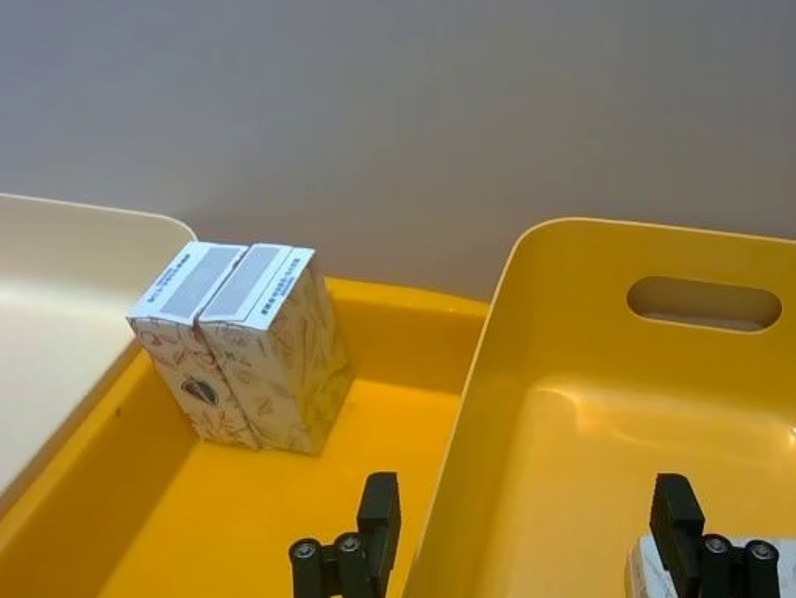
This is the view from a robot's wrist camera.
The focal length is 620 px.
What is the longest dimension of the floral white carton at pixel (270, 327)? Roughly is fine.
Best guess, 11cm.

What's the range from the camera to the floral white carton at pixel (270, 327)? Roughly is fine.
The floral white carton at pixel (270, 327) sits about 27cm away.

